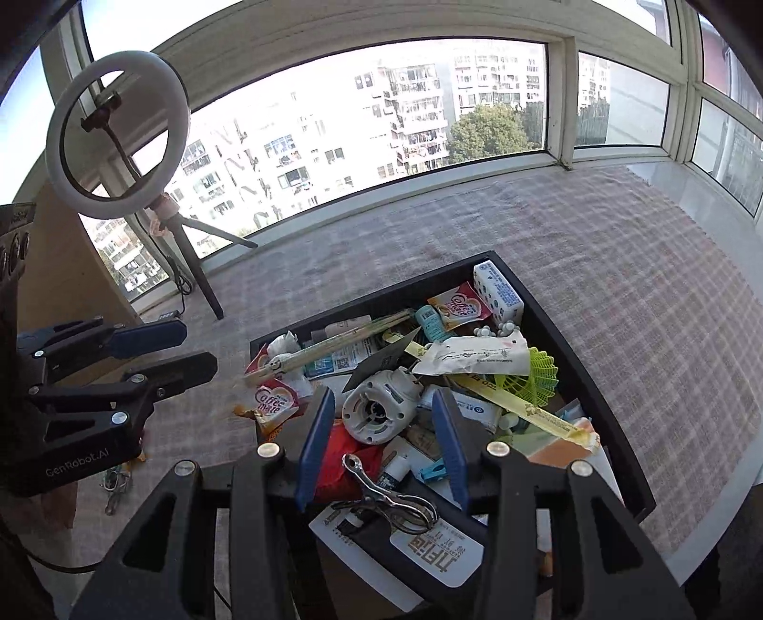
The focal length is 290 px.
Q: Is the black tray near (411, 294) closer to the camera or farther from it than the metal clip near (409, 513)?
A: farther
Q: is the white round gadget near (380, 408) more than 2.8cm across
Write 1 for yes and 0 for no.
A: 1
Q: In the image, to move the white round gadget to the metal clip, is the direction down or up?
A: down
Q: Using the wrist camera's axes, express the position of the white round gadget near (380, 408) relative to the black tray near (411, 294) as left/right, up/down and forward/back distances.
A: 3.6cm to the left / 10.3cm down / 10.2cm back
